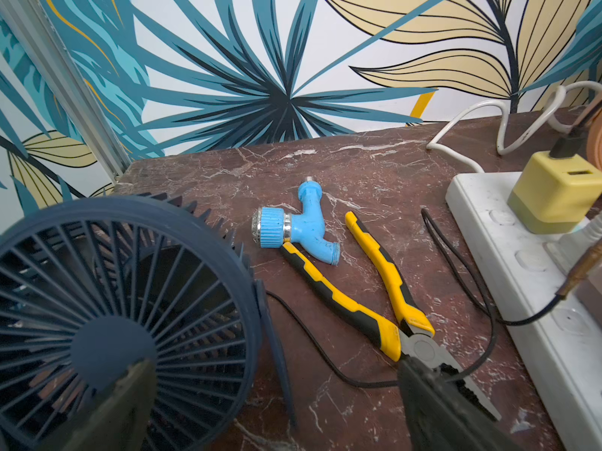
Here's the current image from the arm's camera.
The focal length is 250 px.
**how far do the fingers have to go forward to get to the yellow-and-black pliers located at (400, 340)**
Around 5.8 centimeters

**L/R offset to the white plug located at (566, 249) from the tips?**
20.6 centimeters right

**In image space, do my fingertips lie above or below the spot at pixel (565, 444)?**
Above

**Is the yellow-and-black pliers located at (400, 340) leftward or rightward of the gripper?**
Right

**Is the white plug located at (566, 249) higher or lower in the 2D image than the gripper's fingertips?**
Higher

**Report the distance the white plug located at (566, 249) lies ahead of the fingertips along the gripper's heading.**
Around 9.0 centimeters

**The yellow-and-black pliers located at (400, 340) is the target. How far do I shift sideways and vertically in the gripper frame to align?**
8.5 centimeters right, then 5.6 centimeters down

